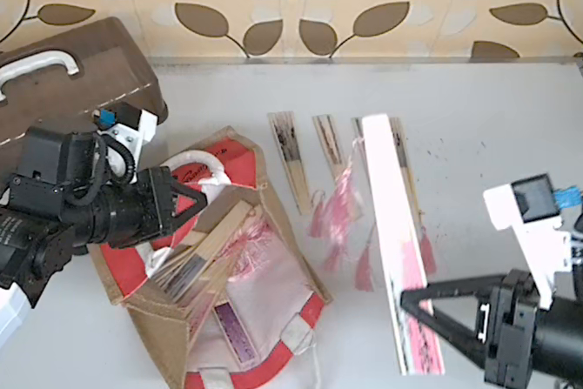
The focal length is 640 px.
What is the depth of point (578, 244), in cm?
45.9
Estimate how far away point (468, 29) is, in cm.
119.7
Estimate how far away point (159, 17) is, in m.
1.186
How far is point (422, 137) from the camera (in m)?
1.112
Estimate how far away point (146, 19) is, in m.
1.193
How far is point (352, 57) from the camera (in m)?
1.248
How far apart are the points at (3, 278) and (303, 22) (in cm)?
82.5
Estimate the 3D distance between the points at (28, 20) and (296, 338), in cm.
78.0
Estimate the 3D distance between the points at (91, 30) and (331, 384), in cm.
61.7
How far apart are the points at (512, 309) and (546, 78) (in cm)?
88.3
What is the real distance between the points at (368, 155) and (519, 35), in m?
0.822
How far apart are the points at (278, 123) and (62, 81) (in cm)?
38.0
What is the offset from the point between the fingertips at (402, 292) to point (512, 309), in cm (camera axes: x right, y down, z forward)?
5.3, -1.2, -8.8
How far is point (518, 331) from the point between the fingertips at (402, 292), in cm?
10.7
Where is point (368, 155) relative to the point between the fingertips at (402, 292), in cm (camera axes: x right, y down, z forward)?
-2.6, -11.1, 0.7
